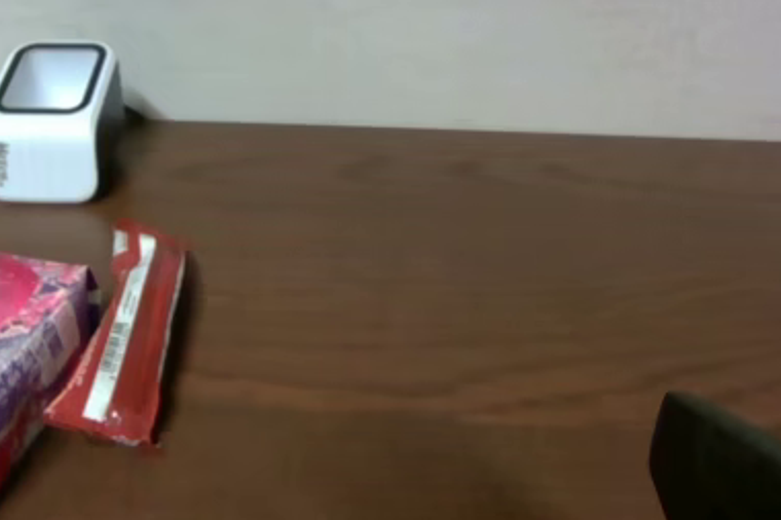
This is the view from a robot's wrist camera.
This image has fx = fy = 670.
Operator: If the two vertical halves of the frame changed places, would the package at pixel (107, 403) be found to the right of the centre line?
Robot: yes
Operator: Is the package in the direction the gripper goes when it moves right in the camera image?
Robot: no
